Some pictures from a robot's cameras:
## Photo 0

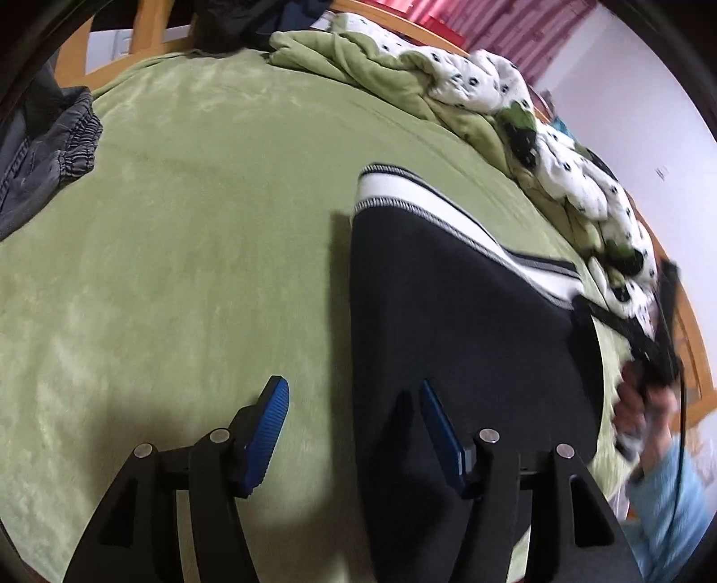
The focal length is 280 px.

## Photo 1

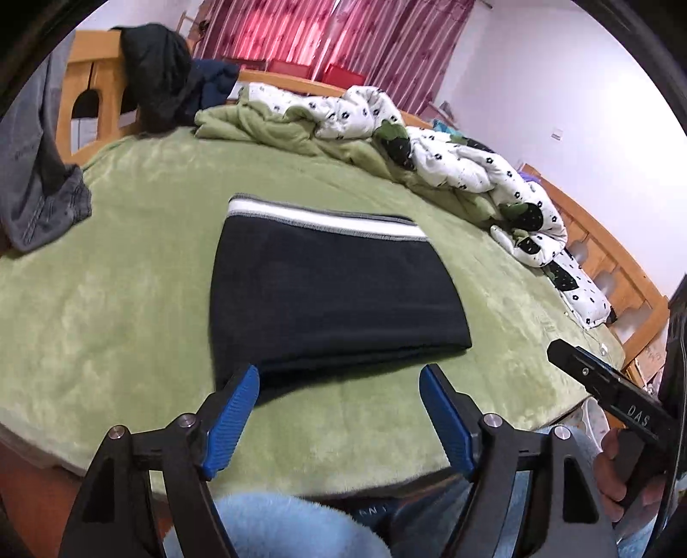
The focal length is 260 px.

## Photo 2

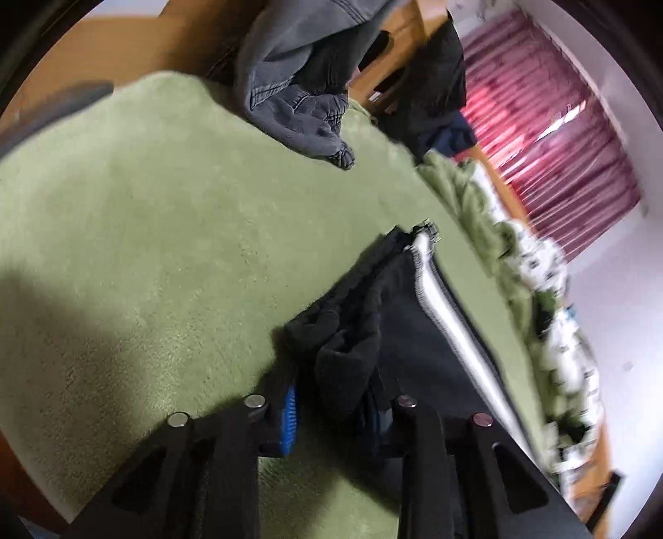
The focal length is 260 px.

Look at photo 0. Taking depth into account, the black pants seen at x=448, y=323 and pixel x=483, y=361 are 1.5 in apart.
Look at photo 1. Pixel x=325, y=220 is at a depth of 14.6 in.
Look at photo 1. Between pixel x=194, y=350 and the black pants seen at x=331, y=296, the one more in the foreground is pixel x=194, y=350.
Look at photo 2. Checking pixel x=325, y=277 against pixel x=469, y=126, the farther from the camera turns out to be pixel x=469, y=126.
